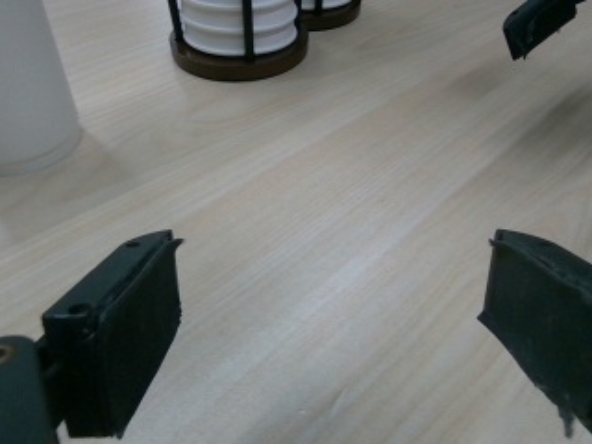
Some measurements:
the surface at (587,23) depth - 37 centimeters
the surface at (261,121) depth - 25 centimeters
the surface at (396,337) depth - 16 centimeters
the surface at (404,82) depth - 29 centimeters
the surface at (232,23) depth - 26 centimeters
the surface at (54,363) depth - 6 centimeters
